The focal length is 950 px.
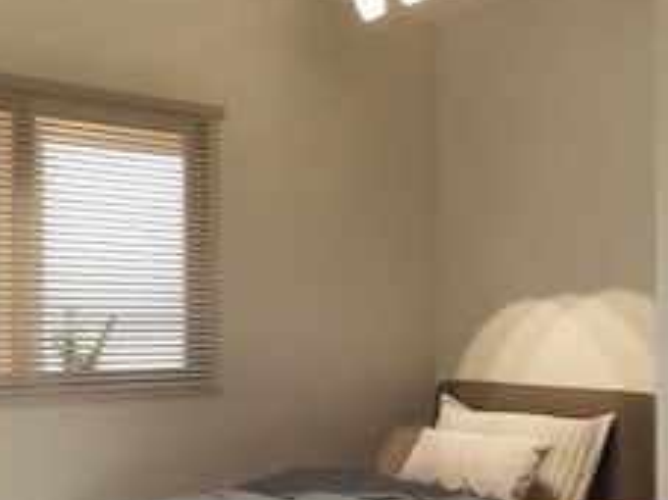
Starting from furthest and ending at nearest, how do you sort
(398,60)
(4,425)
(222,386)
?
(398,60), (222,386), (4,425)

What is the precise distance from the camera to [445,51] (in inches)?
200

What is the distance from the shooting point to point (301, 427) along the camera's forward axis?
4470mm

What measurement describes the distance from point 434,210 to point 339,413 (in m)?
1.20

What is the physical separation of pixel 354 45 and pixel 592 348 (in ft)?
6.03

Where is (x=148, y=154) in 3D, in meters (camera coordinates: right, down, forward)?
(-0.79, -0.40, 4.03)

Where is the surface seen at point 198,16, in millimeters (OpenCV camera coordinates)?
(-605, -1021, 4240)

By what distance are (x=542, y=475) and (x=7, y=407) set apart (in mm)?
2169

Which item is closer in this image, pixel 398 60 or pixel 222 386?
pixel 222 386

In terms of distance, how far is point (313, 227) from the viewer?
458 centimetres

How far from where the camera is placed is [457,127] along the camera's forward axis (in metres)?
5.01

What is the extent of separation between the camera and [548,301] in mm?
4514

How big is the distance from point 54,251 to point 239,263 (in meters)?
0.89

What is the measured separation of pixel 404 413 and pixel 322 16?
6.58 ft

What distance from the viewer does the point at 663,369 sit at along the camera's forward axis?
3.07 meters

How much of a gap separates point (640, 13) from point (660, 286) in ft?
5.25

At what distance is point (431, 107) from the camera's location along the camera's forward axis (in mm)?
5104

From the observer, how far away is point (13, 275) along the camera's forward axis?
3.60 meters

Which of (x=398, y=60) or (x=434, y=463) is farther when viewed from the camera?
(x=398, y=60)

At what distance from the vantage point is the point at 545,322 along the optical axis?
4518 mm

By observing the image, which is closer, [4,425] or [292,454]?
[4,425]

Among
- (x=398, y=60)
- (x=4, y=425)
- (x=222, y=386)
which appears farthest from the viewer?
(x=398, y=60)

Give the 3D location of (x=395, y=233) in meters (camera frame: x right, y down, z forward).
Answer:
(0.30, -0.07, 4.92)
